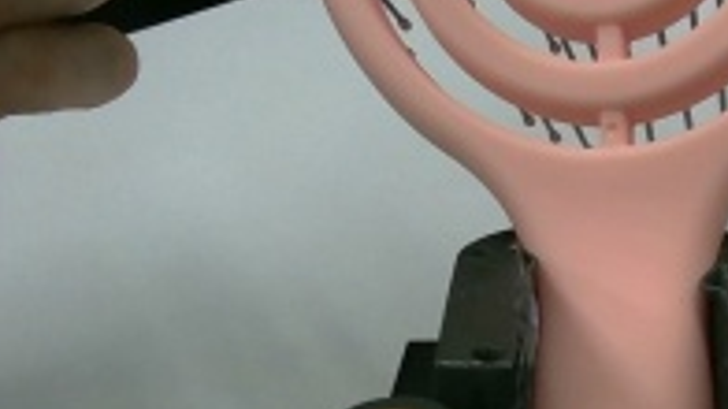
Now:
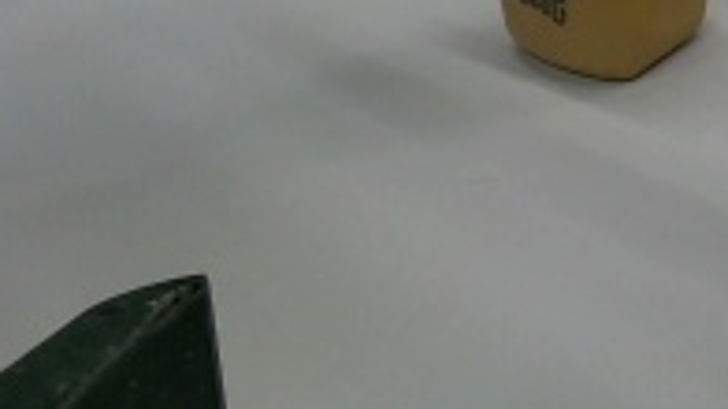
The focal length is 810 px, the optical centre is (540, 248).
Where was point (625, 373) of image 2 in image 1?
out of view
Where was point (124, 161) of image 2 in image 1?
[384, 280]
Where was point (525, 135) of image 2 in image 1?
out of view
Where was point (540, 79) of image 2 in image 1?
out of view
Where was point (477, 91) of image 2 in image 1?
out of view
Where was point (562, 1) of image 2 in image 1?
out of view
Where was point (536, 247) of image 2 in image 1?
out of view
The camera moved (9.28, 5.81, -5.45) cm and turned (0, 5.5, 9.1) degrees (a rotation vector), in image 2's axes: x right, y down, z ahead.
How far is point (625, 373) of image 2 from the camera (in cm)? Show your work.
Match in image 1: out of view, so can't triangulate
Depth by eye ≈ 20.8 cm
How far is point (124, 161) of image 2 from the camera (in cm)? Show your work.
Match in image 1: (384, 280)
Lens distortion: small
Corrected for the turn = (384, 280) rotated by (0, -5.5, -9.1) degrees = (309, 312)
Parallax in x = 309 − 124 = 185 px
Pixels from centre = 309 − 540 = -231 px
Depth = (focal length × move right − pixels from centre × move ahead) / parallax = (810 × 9.28 − (-231) × (-5.45)) / 185 = (7516.8 − 1258.95) / 185 = 6257.85 / 185 = 33.8 cm
